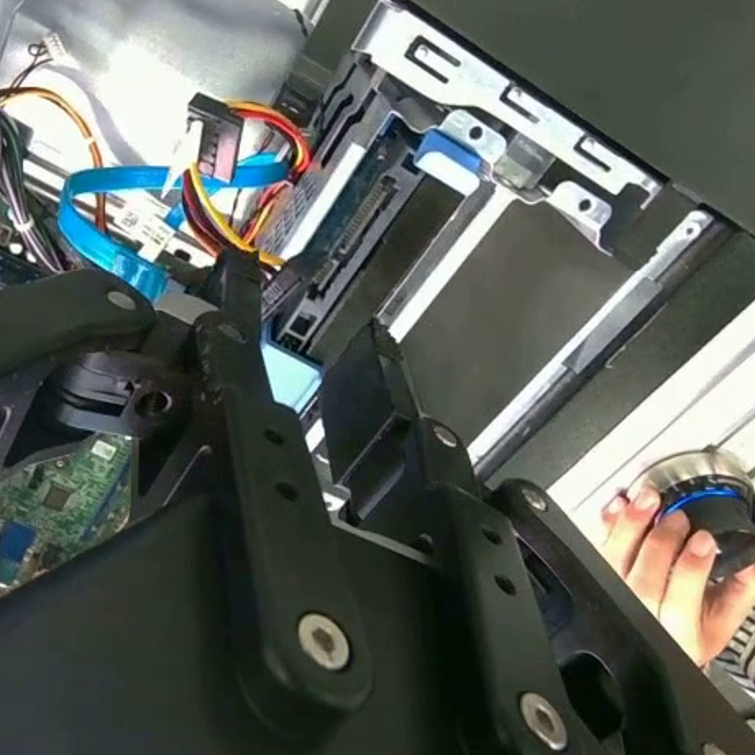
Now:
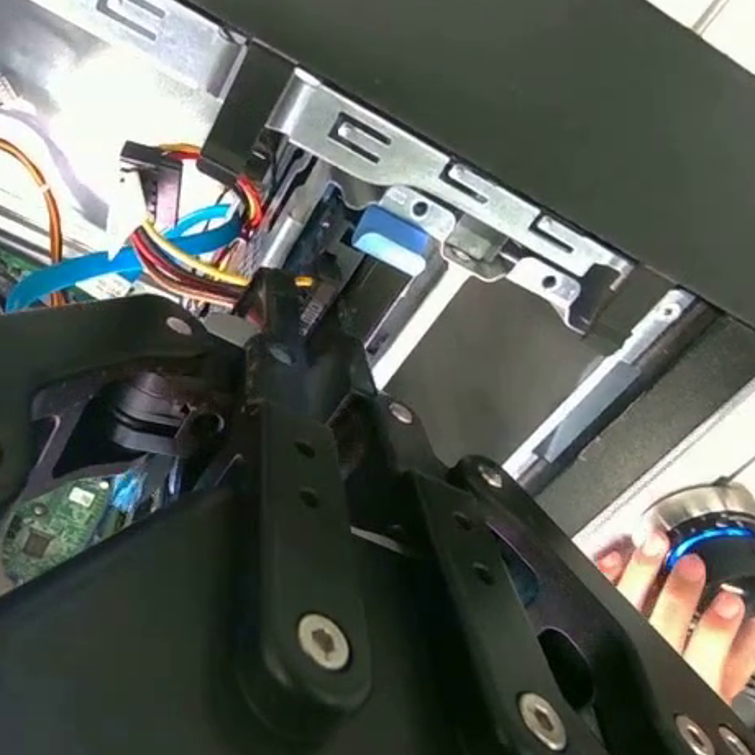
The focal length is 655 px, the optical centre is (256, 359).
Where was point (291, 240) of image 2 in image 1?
[349, 170]
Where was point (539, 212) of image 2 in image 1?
[583, 133]
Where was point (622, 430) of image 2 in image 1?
[645, 340]
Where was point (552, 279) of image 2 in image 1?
[587, 203]
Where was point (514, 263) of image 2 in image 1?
[551, 190]
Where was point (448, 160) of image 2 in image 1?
[508, 83]
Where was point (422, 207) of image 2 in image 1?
[478, 131]
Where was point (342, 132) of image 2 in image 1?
[417, 53]
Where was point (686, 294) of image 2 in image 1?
[707, 214]
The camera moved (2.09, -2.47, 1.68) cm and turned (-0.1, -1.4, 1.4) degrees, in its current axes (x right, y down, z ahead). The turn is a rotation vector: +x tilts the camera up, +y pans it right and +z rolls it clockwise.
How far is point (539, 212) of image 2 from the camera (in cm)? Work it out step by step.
In image 1: (583, 133)
Lens distortion: small
Corrected for the turn = (583, 133) rotated by (0.1, 1.4, -1.4) degrees = (598, 121)
Parallax in y = 121 - 212 = -91 px
Pixels from centre = 121 - 359 = -238 px
Depth = (focal length * move down - pixels from centre * move ahead) / parallax = (655 * (-2.47) - (-238) * 1.68) / (-91) = (-1617.85 - (-399.84)) / (-91) = -1218.01 / (-91) = 13.4 cm
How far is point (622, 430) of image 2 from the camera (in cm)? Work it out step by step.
In image 1: (645, 340)
Lens distortion: small
Corrected for the turn = (645, 340) rotated by (0.1, 1.4, -1.4) degrees = (666, 329)
Parallax in y = 329 - 430 = -101 px
Pixels from centre = 329 - 359 = -30 px
Depth = (focal length * move down - pixels from centre * move ahead) / parallax = (655 * (-2.47) - (-30) * 1.68) / (-101) = (-1617.85 - (-50.4)) / (-101) = -1567.45 / (-101) = 15.5 cm
